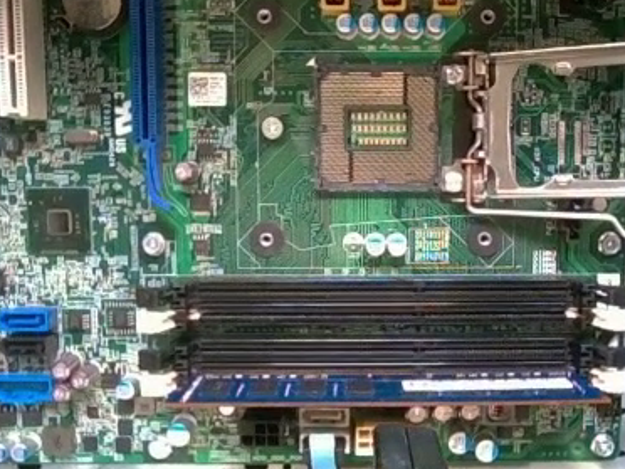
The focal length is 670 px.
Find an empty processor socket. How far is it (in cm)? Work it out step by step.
Pixel: (390, 125)
Edges: (377, 71), (377, 189)
Span in the image = 189 - 71 = 118 px
Actual span ~ 3.9 cm
Distance = focal length * actual span / span in the image = 670 * 3.9 / 118 = 22.1 cm
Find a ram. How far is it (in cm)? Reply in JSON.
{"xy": [390, 387], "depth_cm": 20.9}
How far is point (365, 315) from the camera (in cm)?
22.6
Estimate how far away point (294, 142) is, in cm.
22.5
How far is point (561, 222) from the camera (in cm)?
22.5
